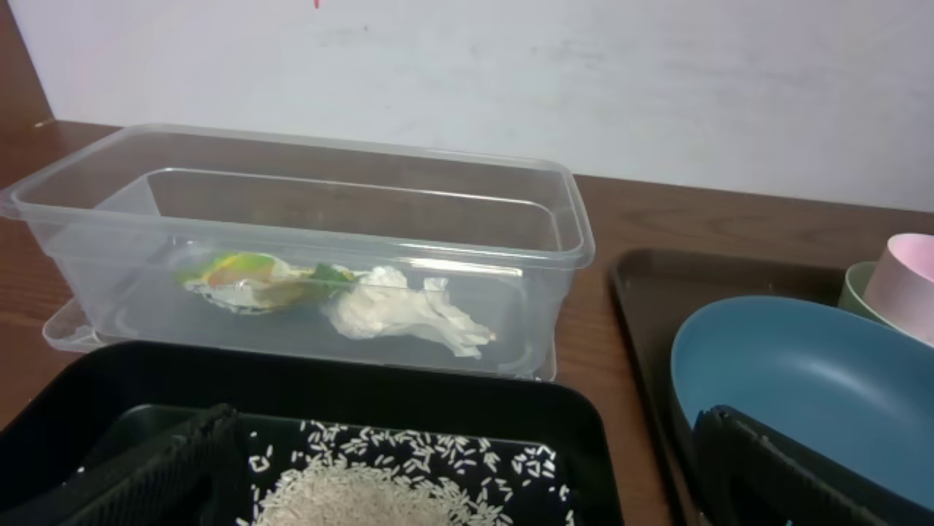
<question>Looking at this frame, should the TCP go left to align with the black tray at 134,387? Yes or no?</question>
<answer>yes</answer>
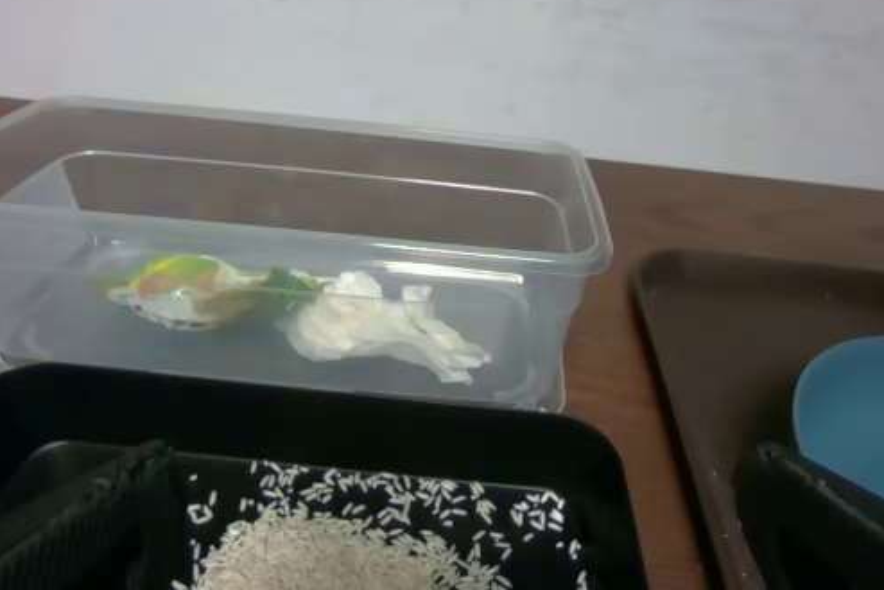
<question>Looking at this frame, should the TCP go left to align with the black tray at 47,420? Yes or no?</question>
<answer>yes</answer>
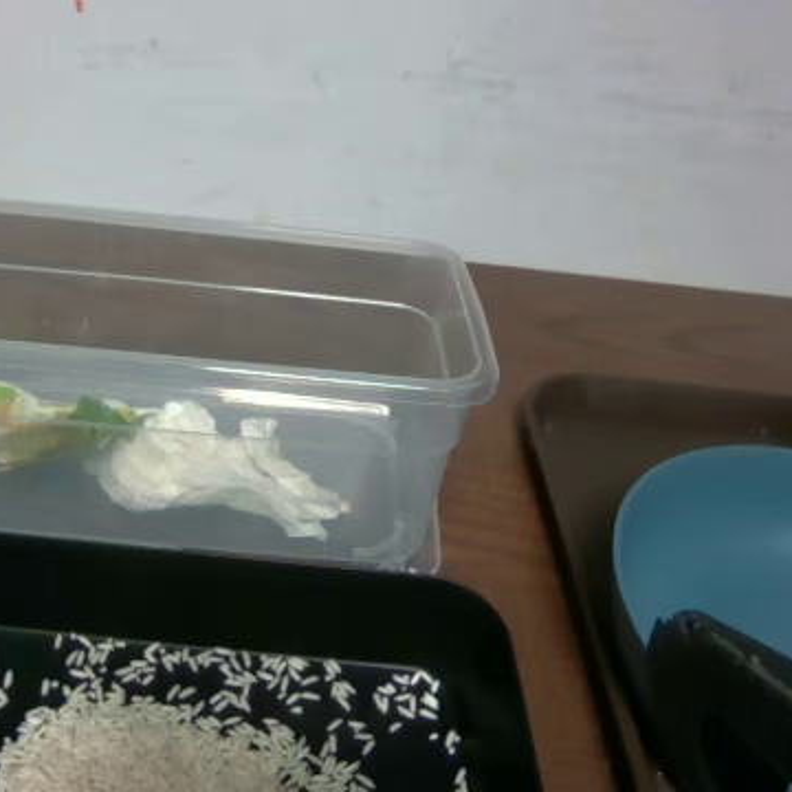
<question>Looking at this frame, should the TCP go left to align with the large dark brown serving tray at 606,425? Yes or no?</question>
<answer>no</answer>
